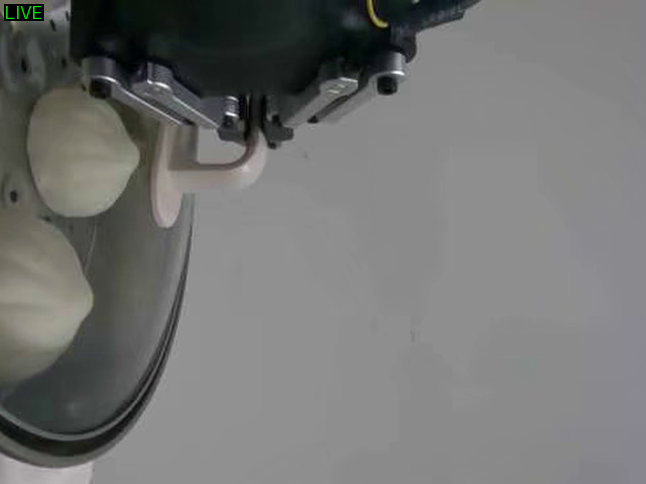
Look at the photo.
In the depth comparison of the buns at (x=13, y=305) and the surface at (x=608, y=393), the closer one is the buns at (x=13, y=305).
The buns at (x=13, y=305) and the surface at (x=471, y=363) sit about 0.51 metres from each other.
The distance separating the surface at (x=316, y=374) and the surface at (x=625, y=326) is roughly 0.39 metres.
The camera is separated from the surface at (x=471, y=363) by 0.55 metres.
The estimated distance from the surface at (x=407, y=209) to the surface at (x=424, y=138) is 0.10 metres.
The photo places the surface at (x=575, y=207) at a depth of 0.58 metres.
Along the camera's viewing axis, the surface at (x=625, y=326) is 0.58 metres out.
